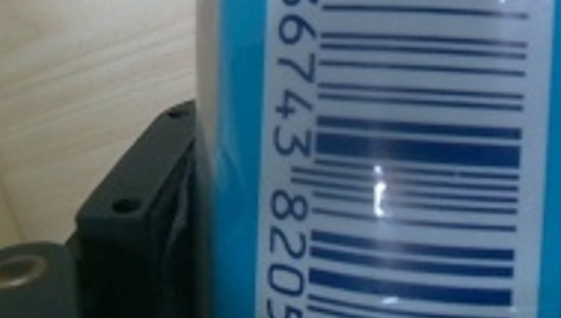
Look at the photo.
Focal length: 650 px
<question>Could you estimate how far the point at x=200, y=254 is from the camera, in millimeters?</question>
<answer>80 mm</answer>
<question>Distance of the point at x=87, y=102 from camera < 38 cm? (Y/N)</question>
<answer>Y</answer>
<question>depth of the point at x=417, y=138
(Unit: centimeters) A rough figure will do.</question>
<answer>6 cm</answer>
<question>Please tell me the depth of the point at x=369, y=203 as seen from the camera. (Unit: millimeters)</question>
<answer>60 mm</answer>
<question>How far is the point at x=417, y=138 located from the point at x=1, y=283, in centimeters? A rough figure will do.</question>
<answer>4 cm</answer>
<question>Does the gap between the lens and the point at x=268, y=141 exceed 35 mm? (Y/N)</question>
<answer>Y</answer>
